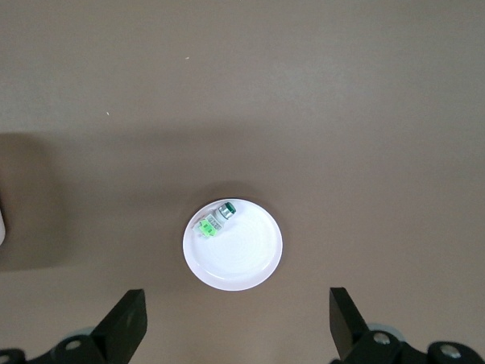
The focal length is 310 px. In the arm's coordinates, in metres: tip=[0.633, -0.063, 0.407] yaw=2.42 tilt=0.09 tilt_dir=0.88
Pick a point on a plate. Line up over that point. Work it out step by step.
Plate: at (234, 260)
Going straight down, the gripper lands at: (248, 167)
Offset right in the image ~ -0.032 m
Offset up in the image ~ -0.181 m
Image right, in the arm's axes = (cos(yaw), sin(yaw)) = (cos(2.42), sin(2.42)) = (-0.751, 0.661)
Image up, in the arm's axes = (-sin(yaw), cos(yaw)) = (-0.661, -0.751)
Move = offset right * image right + offset up * image up = -0.032 * (-0.751, 0.661) + (-0.181) * (-0.661, -0.751) = (0.144, 0.115) m
Target = tip + move = (0.633, -0.063) + (0.144, 0.115) = (0.777, 0.052) m
Distance to move = sqrt(0.144**2 + 0.115**2) = 0.184 m
Already lined up (within 0.02 m)? 0.184 >= 0.02, so no
